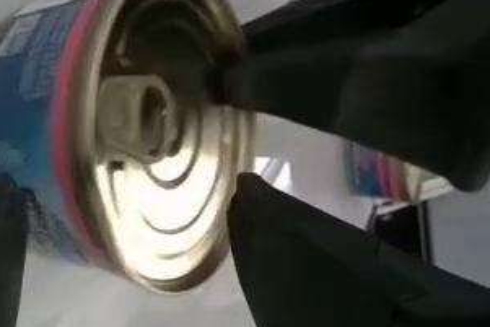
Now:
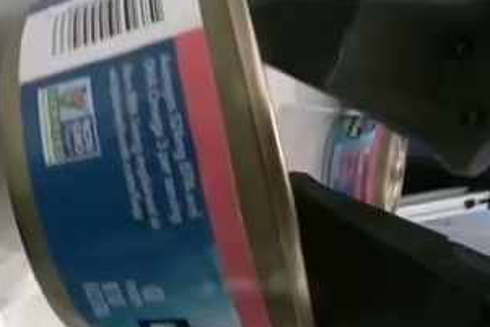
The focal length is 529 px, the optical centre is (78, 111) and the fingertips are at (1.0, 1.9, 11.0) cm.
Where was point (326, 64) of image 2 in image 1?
[332, 110]
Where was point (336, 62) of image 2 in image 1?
[340, 108]
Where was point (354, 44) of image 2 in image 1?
[352, 94]
